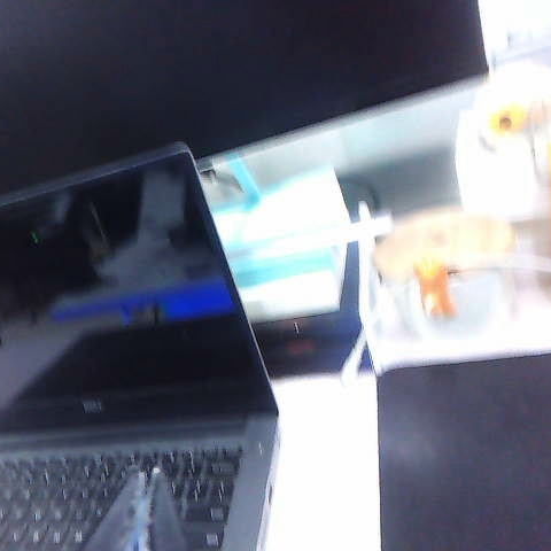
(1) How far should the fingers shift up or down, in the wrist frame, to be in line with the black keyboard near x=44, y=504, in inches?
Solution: Down by 11.4 inches.
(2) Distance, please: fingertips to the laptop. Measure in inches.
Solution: 13.2 inches.
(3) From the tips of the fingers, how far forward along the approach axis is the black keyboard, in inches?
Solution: 7.6 inches.
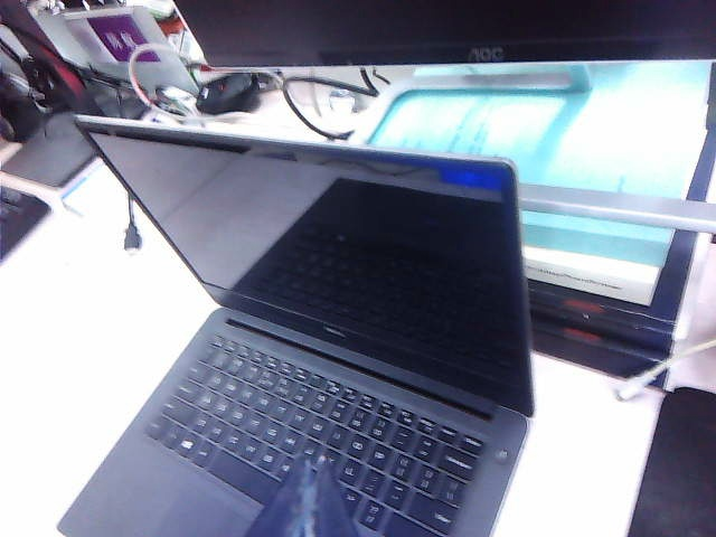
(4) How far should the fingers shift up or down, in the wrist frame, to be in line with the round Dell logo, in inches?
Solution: Up by 1.0 inches.
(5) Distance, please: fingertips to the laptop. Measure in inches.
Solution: 12.6 inches.
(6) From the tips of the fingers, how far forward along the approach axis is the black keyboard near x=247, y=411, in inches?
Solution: 9.4 inches.
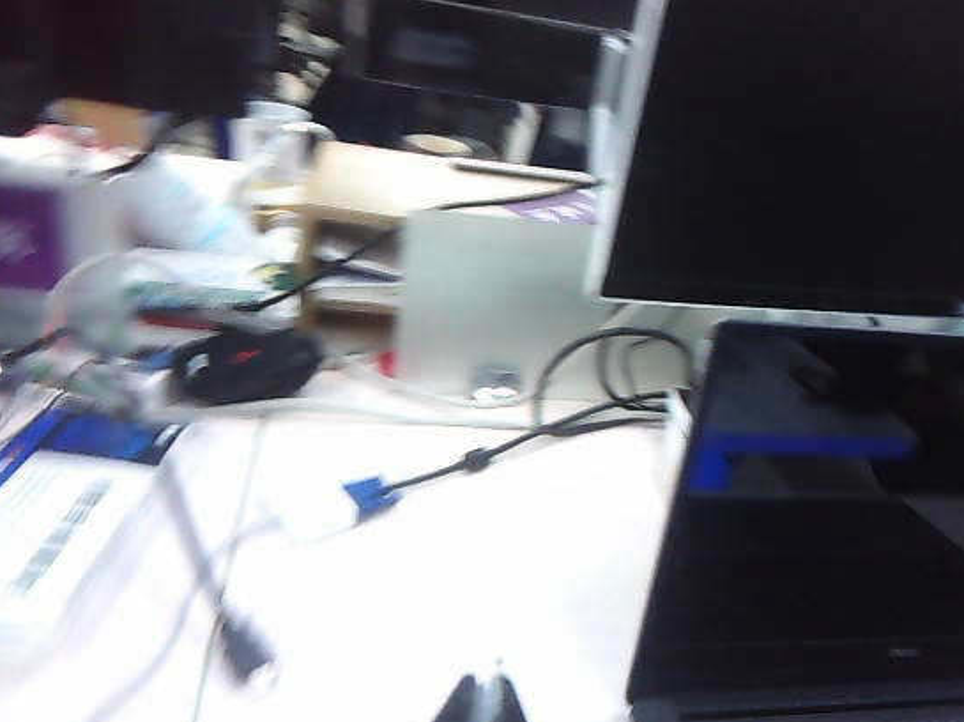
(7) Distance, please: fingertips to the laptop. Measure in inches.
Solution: 15.8 inches.
